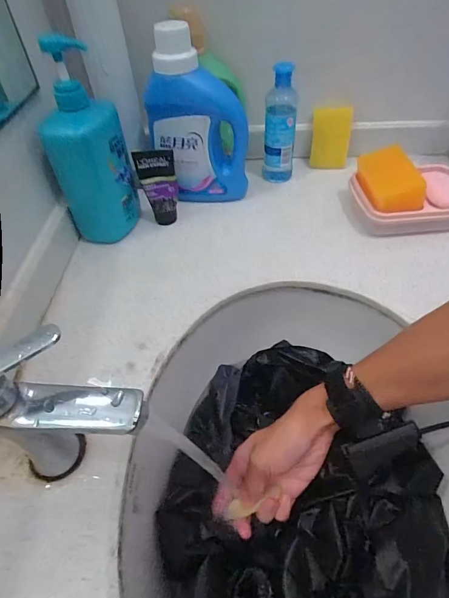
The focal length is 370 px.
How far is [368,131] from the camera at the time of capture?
628mm

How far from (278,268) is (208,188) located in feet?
0.593

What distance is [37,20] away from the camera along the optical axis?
18.76 inches

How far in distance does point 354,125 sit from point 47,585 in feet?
2.312

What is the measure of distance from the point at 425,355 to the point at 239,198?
1.221ft

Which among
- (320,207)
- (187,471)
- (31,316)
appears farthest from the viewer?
(320,207)

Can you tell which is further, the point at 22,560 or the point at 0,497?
the point at 0,497

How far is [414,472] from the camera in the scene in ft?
1.176

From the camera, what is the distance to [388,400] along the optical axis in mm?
329

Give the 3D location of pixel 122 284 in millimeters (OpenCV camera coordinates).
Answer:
(-132, -18, 477)

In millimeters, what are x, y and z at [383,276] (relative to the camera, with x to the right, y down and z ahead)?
(199, -28, 461)

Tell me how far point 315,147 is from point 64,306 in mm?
486

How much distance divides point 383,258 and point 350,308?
0.080m

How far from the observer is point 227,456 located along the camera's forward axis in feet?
1.411

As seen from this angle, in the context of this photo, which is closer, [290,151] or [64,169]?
[64,169]

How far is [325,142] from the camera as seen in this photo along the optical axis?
634mm

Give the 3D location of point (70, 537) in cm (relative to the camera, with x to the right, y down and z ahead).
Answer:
(-12.2, 18.9, 29.2)

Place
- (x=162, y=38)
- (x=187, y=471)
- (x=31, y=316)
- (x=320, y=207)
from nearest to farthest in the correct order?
(x=187, y=471) → (x=162, y=38) → (x=31, y=316) → (x=320, y=207)

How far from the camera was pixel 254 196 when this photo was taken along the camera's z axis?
1.914 feet

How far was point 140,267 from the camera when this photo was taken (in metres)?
0.495

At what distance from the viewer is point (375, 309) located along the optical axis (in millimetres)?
444

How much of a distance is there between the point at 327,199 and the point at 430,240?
6.29 inches

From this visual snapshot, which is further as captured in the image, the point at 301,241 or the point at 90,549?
the point at 301,241
